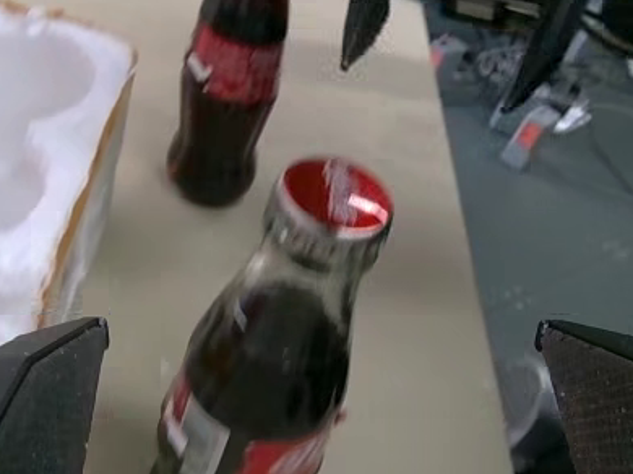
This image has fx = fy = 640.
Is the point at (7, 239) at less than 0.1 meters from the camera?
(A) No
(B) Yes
A
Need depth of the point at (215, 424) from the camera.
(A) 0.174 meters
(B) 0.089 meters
A
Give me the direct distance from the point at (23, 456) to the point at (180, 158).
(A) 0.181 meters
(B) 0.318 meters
B
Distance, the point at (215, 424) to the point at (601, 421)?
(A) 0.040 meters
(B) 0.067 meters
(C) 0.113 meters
C
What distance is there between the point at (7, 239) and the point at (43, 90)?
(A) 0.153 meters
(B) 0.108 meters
B
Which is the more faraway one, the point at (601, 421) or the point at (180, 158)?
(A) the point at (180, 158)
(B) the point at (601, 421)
A
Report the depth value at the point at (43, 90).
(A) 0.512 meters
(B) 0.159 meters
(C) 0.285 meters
C
